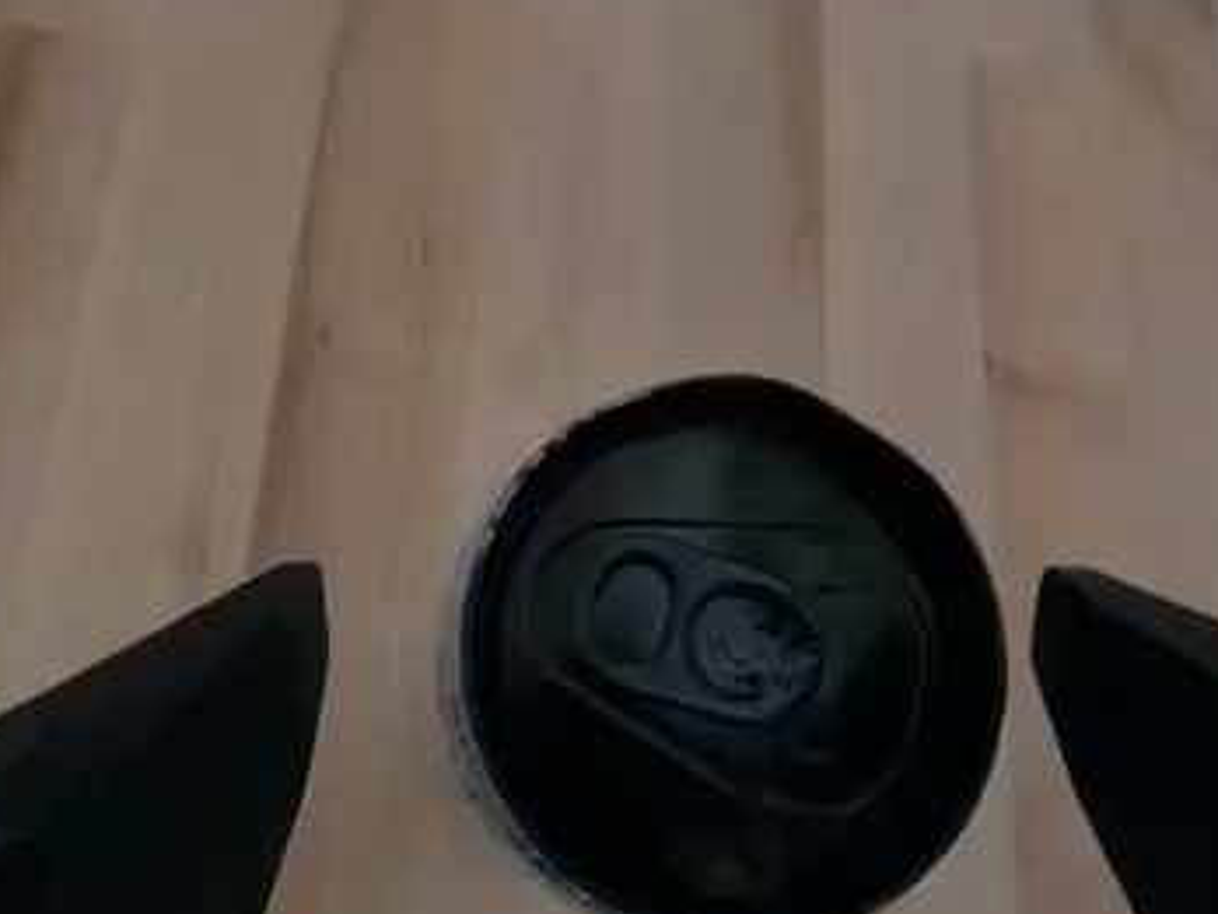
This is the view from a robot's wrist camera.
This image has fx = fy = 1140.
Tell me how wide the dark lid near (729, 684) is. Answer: 5.4 cm
